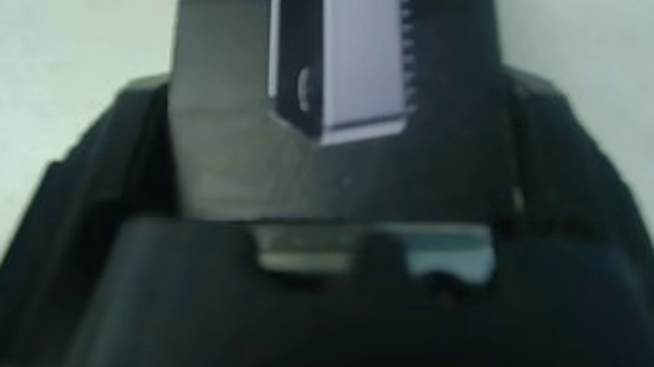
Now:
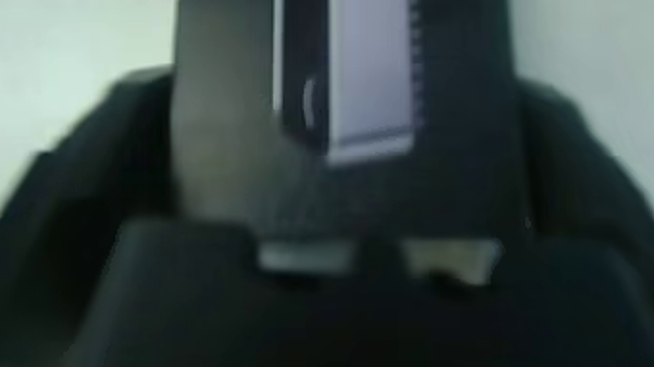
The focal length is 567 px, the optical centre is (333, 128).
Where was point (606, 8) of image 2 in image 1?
[554, 44]
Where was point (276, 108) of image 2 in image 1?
moved
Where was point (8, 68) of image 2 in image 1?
[60, 33]
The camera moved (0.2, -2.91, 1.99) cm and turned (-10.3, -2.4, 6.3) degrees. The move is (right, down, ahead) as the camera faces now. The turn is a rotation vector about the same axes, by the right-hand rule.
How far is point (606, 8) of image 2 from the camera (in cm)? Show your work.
Same point in image 1: (554, 44)
Lens distortion: small
Corrected for the turn = (554, 44) rotated by (10.3, 2.4, -6.3) degrees = (576, -94)
Disparity in y = -94 - 8 = -102 px
Pixels from centre = -94 - 128 = -222 px
Depth = (focal length × move down - pixels from centre × move ahead) / disparity = (567 × (-2.91) - (-222) × 1.99) / (-102) = (-1649.97 - (-441.78)) / (-102) = -1208.19 / (-102) = 11.8 cm
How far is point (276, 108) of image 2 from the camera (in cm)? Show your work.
Same point in image 1: it moved, so can't triangulate
Estimated depth ≈ 9.0 cm
